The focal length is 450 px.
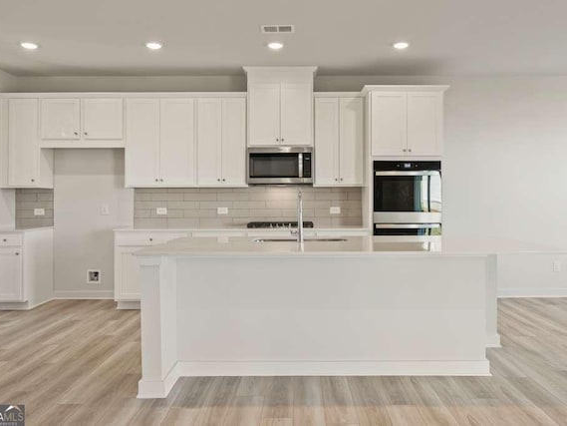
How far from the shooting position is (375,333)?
3.01m

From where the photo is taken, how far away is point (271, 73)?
197 inches

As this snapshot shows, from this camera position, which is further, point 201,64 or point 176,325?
point 201,64

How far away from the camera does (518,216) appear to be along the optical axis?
548 centimetres

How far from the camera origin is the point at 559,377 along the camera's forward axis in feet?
9.84

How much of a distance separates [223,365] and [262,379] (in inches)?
11.0

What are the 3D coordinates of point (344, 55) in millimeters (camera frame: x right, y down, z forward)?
(622, -1613, 4646)

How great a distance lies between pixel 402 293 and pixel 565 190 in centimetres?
371

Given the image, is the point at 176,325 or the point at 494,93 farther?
the point at 494,93

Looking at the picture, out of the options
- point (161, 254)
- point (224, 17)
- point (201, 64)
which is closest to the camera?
point (161, 254)

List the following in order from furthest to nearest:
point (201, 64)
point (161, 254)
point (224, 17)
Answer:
1. point (201, 64)
2. point (224, 17)
3. point (161, 254)

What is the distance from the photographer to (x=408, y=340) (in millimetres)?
3011

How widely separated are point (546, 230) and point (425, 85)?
91.1 inches

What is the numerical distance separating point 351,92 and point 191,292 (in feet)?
10.5

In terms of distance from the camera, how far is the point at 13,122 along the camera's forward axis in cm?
507

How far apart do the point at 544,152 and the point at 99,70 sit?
17.5ft

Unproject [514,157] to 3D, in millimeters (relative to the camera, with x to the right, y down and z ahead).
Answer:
(2782, -672, 5475)

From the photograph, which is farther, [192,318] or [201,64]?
[201,64]

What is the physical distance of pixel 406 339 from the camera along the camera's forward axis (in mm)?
3010

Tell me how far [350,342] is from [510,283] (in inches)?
132

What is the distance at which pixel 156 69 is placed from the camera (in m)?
5.13

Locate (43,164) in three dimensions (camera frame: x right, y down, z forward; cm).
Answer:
(-277, -56, 519)

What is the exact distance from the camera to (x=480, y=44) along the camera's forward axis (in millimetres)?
4339
